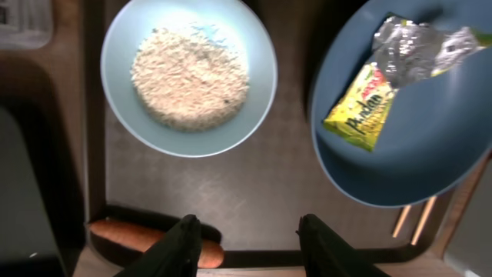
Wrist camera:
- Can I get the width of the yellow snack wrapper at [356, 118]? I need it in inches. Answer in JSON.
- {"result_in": 2.6}
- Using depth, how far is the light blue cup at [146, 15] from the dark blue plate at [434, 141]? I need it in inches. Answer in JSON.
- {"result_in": 12.0}
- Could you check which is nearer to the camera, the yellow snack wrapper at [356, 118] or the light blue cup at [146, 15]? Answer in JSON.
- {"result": "light blue cup"}
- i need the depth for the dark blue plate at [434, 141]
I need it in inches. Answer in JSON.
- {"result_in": 10.5}
